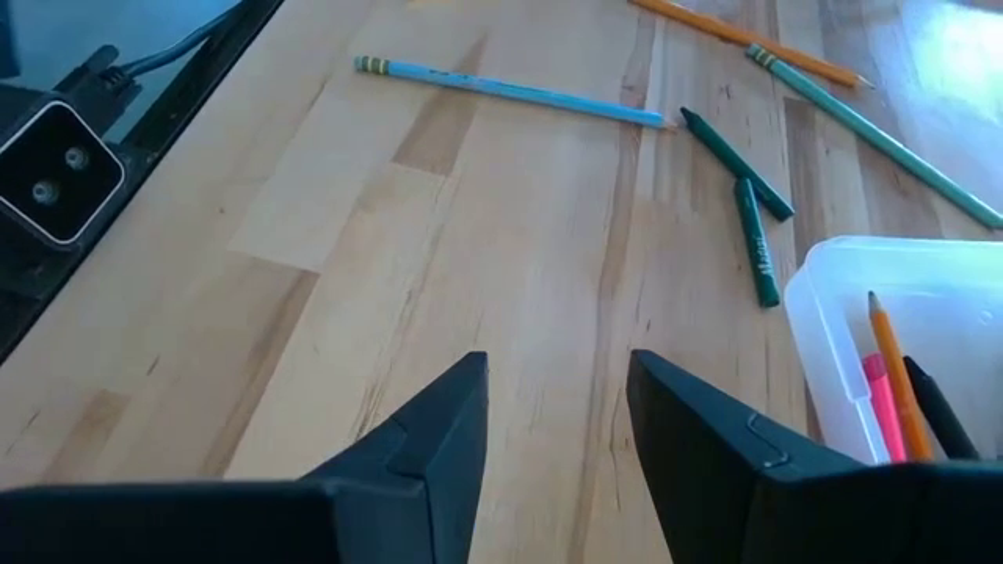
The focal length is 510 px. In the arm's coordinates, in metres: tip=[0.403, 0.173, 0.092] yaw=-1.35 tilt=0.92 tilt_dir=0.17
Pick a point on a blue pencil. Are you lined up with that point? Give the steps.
Blue pencil: pixel (373, 65)
Going straight down, the gripper lands at: (520, 468)
Gap right in the picture ≈ -0.083 m
Gap up in the picture ≈ 0.210 m
Picture right, in the arm's axes = (cos(yaw), sin(yaw)) = (cos(-1.35), sin(-1.35)) = (0.219, -0.976)
Picture up, in the arm's axes = (-sin(yaw), cos(yaw)) = (0.976, 0.219)
Move = gap right × picture right + gap up × picture up = -0.083 × (0.219, -0.976) + 0.210 × (0.976, 0.219) = (0.187, 0.127) m
Goal = tip + move = (0.403, 0.173) + (0.187, 0.127) = (0.590, 0.300) m
Distance to move = √(0.187² + 0.127²) = 0.226 m
Lined up (within 0.02 m)? 0.226 ≥ 0.02, so no
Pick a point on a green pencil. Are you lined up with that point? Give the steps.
Green pencil: pixel (778, 209)
Going straight down, the gripper lands at: (520, 468)
Gap right in the picture ≈ 0.137 m
Gap up in the picture ≈ 0.134 m
Picture right, in the arm's axes = (cos(yaw), sin(yaw)) = (cos(-1.35), sin(-1.35)) = (0.219, -0.976)
Picture up, in the arm's axes = (-sin(yaw), cos(yaw)) = (0.976, 0.219)
Move = gap right × picture right + gap up × picture up = 0.137 × (0.219, -0.976) + 0.134 × (0.976, 0.219) = (0.161, -0.104) m
Goal = tip + move = (0.403, 0.173) + (0.161, -0.104) = (0.564, 0.069) m
Distance to move = √(0.161² + (-0.104)²) = 0.192 m
Lined up (within 0.02 m)? 0.192 ≥ 0.02, so no
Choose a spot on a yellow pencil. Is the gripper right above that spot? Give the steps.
Yellow pencil: pixel (709, 24)
Going straight down, the gripper lands at: (520, 468)
Gap right in the picture ≈ 0.129 m
Gap up in the picture ≈ 0.291 m
Picture right, in the arm's axes = (cos(yaw), sin(yaw)) = (cos(-1.35), sin(-1.35)) = (0.219, -0.976)
Picture up, in the arm's axes = (-sin(yaw), cos(yaw)) = (0.976, 0.219)
Move = gap right × picture right + gap up × picture up = 0.129 × (0.219, -0.976) + 0.291 × (0.976, 0.219) = (0.312, -0.062) m
Goal = tip + move = (0.403, 0.173) + (0.312, -0.062) = (0.715, 0.111) m
Distance to move = √(0.312² + (-0.062)²) = 0.318 m
Lined up (within 0.02 m)? 0.318 ≥ 0.02, so no
